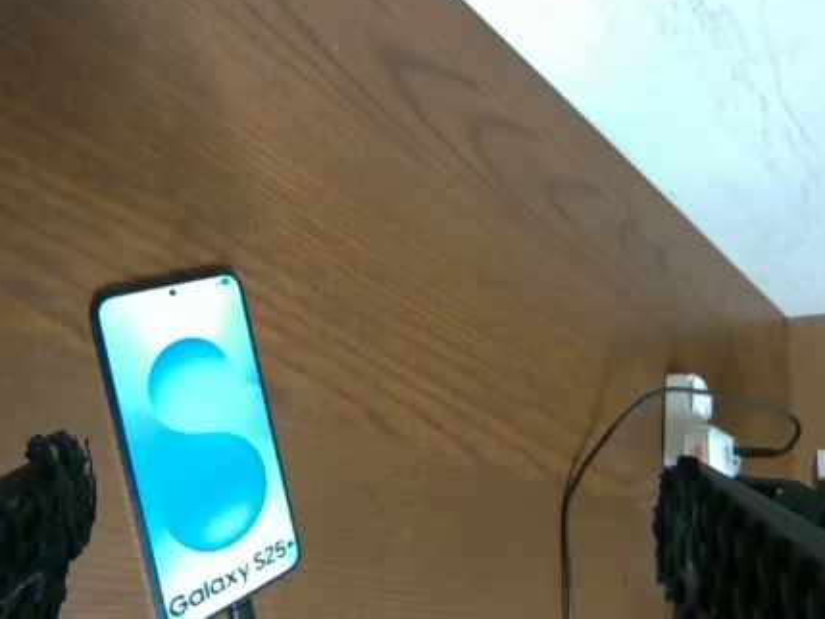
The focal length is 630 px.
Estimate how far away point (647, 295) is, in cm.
66.3
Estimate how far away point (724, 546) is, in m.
0.082
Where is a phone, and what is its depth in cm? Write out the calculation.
Pixel: (170, 321)
Opposite edges: (123, 459), (272, 426)
Apparent span = sqrt((272 - 123)^2 + (459 - 426)^2) = 153 px
Physical span ≈ 7.3 cm
Depth = focal length * physical span / apparent span = 630 * 7.3 / 153 = 30.1 cm
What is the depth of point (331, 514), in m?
0.351
